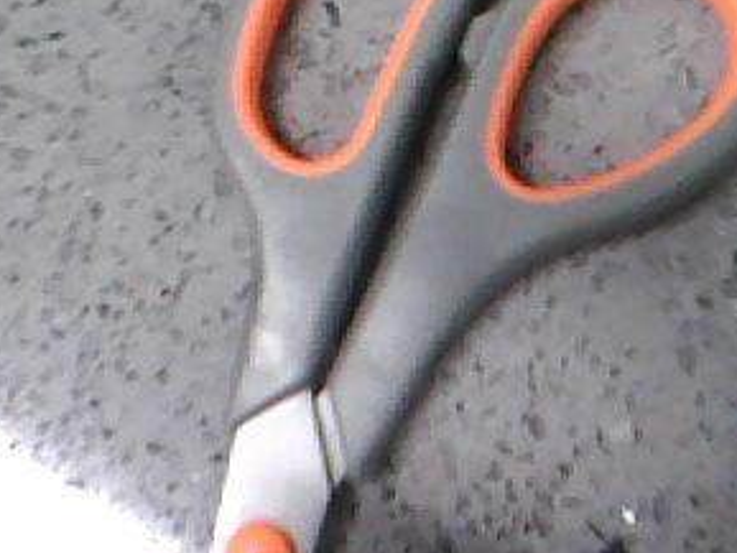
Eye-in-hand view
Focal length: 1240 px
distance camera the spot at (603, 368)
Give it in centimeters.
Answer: Around 18.7 cm.
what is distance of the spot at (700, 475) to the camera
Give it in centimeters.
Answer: Around 18.3 cm.
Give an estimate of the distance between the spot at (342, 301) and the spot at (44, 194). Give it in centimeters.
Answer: Around 5.2 cm.
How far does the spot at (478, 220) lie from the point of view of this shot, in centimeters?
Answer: Around 18.0 cm.
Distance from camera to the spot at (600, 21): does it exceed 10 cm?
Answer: Yep.
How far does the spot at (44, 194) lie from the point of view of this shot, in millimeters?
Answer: Around 196 mm.
